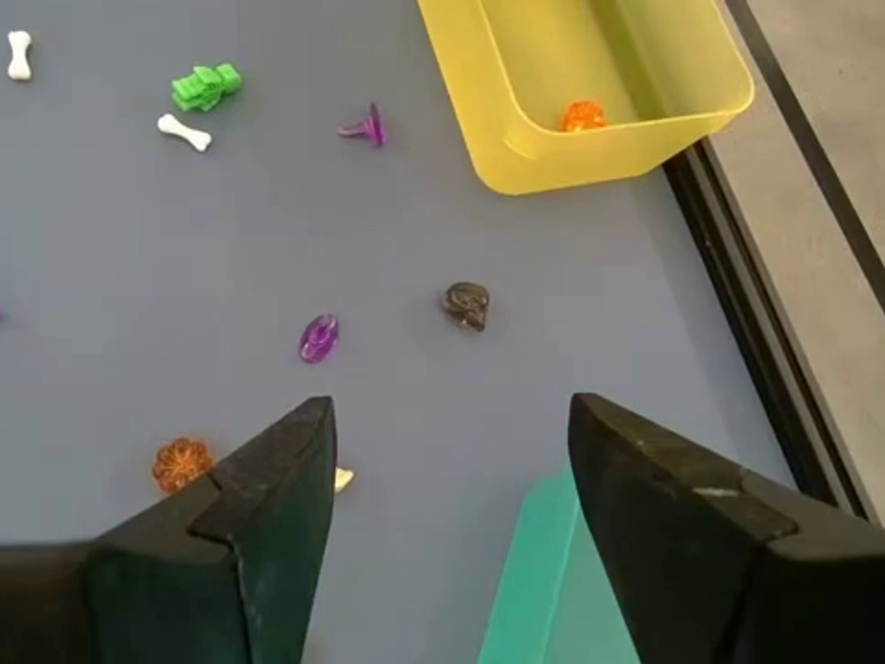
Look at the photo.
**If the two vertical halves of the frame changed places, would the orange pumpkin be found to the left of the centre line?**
no

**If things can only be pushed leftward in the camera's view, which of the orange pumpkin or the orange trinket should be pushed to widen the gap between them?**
the orange pumpkin

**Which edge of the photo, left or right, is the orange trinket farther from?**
left

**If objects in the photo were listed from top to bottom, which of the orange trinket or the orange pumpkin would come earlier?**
the orange trinket

